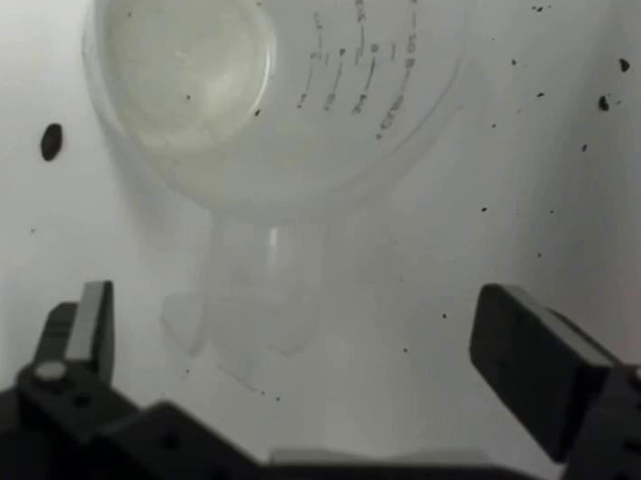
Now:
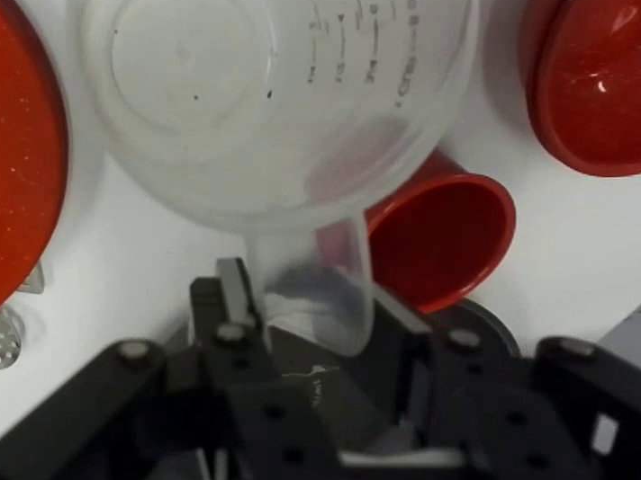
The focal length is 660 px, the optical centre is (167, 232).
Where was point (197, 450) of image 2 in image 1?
on the gripper
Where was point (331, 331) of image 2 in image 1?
moved
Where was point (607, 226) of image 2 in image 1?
out of view
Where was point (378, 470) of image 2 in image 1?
on the gripper
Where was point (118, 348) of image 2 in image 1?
on the gripper
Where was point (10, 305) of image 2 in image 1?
out of view
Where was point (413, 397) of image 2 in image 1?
on the gripper
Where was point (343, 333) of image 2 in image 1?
on the gripper
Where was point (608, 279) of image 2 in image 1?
out of view
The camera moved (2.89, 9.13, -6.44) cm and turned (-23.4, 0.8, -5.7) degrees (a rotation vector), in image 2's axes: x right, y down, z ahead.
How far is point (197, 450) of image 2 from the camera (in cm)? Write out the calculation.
Match in image 1: it moves with the camera, so can't triangulate
Depth ≈ 12.5 cm
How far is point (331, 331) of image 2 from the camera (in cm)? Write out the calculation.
Match in image 1: it moved, so can't triangulate
Depth ≈ 15.9 cm
